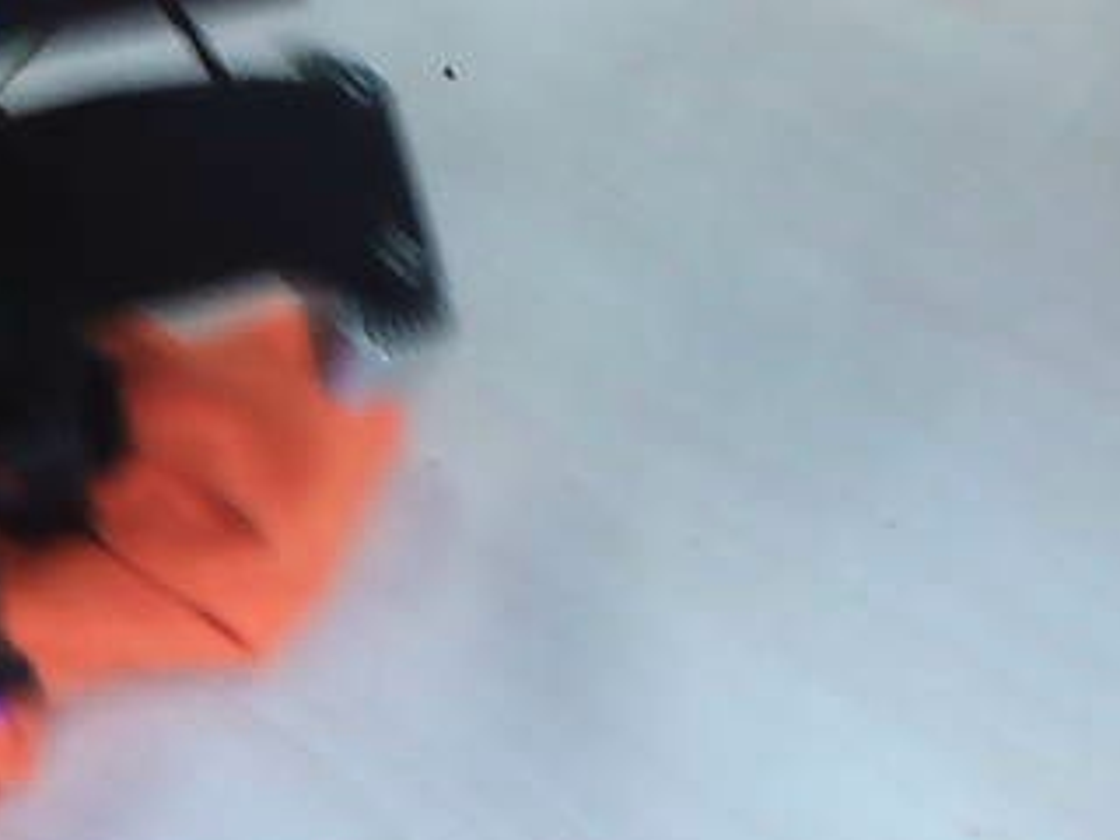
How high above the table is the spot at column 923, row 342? 0mm
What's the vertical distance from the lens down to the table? 378mm
